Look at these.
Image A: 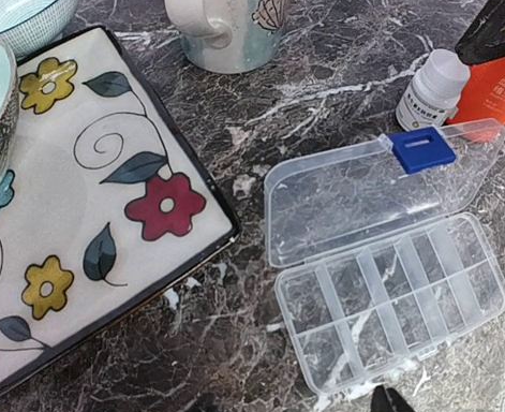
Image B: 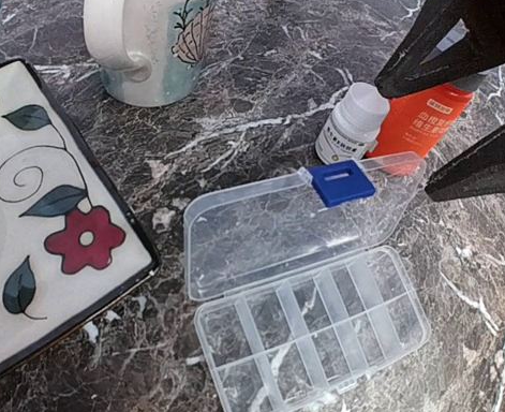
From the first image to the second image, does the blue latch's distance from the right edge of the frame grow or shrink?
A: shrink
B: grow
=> B
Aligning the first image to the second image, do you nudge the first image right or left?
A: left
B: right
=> A
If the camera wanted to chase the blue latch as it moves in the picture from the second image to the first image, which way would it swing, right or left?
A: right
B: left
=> A
